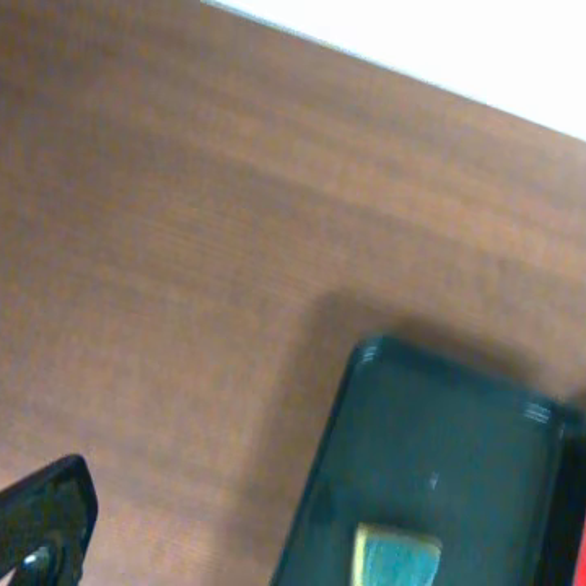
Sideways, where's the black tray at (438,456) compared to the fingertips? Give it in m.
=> 0.059 right
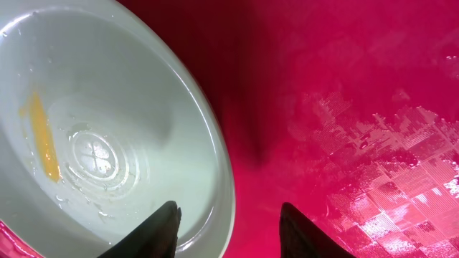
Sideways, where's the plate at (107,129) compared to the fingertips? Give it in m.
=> 0.062 left
